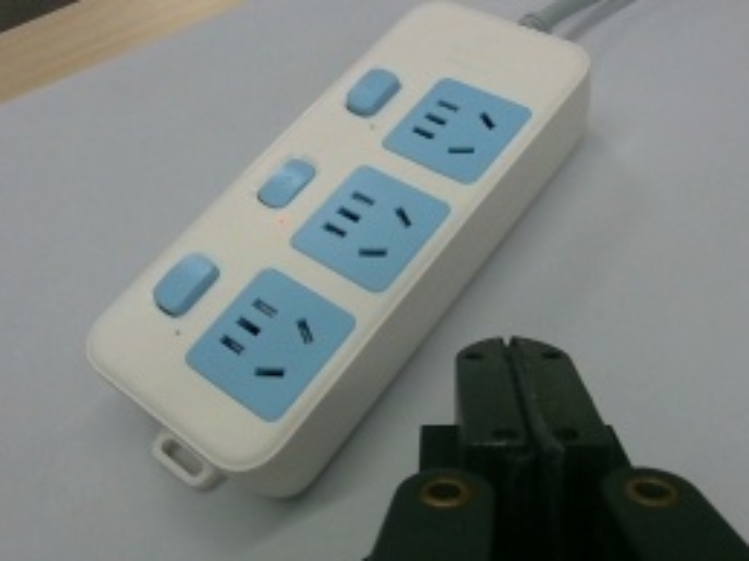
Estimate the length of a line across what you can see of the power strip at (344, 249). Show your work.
True size ≈ 17.6 cm
Endpoints: (154, 455), (543, 35)
Size in the image = √((543 - 154)² + (455 - 35)²) = 572 px
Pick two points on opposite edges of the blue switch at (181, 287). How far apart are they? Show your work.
True size ≈ 1.8 cm
Endpoints: (161, 308), (208, 261)
Size in the image = √((208 - 161)² + (308 - 261)²) = 66 px
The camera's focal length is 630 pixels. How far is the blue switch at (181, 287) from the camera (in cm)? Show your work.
Distance = focal length · true size / size in the image = 630 · 1.8 / 66 = 17.2 cm
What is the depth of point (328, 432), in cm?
16.4
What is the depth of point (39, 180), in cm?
24.4
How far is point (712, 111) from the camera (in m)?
0.219
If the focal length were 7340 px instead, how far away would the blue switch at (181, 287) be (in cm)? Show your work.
Distance = focal length · true size / size in the image = 7340 · 1.8 / 66 = 200.2 cm
